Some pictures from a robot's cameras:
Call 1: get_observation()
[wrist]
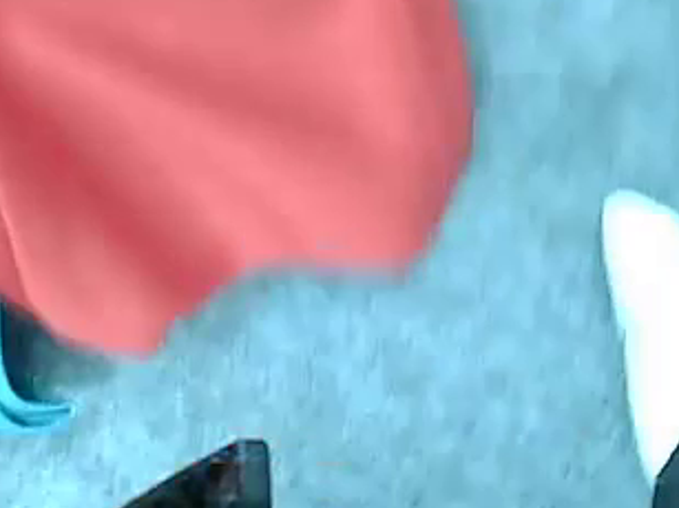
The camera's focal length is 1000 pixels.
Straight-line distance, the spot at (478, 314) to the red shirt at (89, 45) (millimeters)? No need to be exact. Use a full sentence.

The real-world distance between the spot at (478, 314) and the red shirt at (89, 45) is approximately 94 millimeters.

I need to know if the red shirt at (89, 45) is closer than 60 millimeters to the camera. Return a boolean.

false

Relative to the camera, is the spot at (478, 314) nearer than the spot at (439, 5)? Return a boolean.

false

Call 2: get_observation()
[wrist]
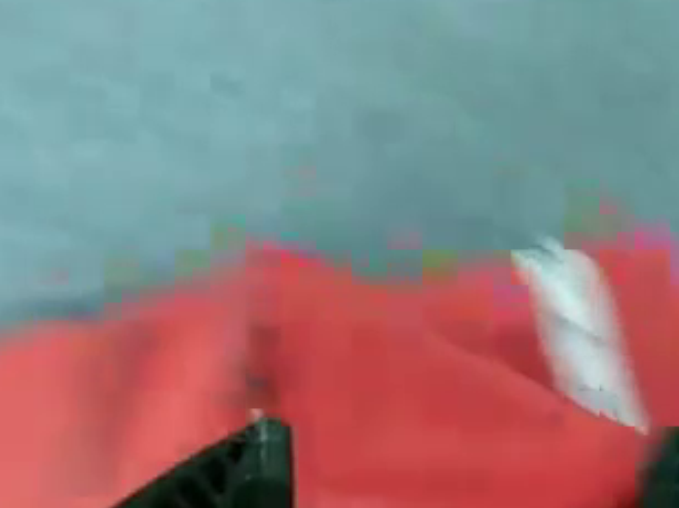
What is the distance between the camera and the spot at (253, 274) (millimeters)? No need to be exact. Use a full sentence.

From where the picture was taken, the spot at (253, 274) is about 212 millimeters away.

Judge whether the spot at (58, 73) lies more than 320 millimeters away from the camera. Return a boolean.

false

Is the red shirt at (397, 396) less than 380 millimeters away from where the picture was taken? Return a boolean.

true

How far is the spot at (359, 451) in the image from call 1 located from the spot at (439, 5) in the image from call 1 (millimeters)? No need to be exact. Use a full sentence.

The spot at (359, 451) in the image from call 1 and the spot at (439, 5) in the image from call 1 sit about 97 millimeters from each other.

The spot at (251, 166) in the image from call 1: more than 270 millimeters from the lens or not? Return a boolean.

false

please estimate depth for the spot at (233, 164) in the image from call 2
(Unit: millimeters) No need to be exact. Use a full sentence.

In camera coordinates, the spot at (233, 164) in the image from call 2 has a depth of 215 millimeters.

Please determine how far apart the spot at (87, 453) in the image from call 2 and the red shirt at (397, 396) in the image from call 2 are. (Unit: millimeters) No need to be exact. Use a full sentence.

The distance from the spot at (87, 453) in the image from call 2 to the red shirt at (397, 396) in the image from call 2 is 63 millimeters.

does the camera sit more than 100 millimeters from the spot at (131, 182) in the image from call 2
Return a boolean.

true

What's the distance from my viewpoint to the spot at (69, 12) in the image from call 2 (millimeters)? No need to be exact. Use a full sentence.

Measured from the camera, the spot at (69, 12) in the image from call 2 is 210 millimeters away.

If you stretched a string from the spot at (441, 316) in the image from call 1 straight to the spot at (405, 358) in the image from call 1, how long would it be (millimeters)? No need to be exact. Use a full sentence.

The direct distance between the spot at (441, 316) in the image from call 1 and the spot at (405, 358) in the image from call 1 works out to 12 millimeters.

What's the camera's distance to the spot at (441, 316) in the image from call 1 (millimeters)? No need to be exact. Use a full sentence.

The spot at (441, 316) in the image from call 1 appears at a camera distance of 200 millimeters.

